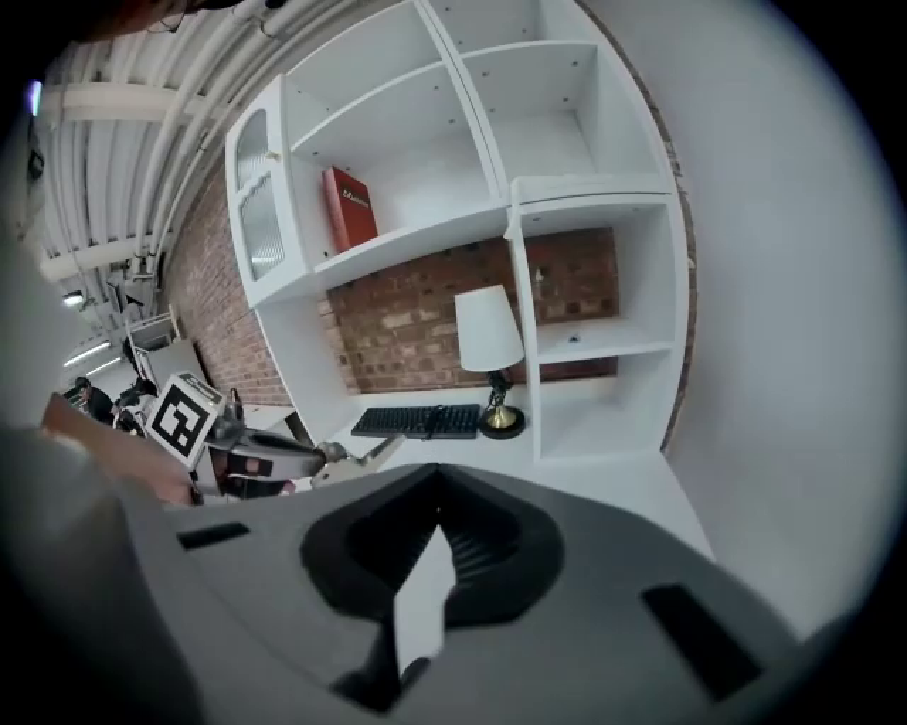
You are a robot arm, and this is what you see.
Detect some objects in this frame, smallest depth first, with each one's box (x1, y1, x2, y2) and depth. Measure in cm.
1. red book: [323, 167, 378, 253], 43.7 cm
2. white table lamp: [455, 285, 526, 439], 44.3 cm
3. black keyboard: [351, 405, 480, 440], 63.1 cm

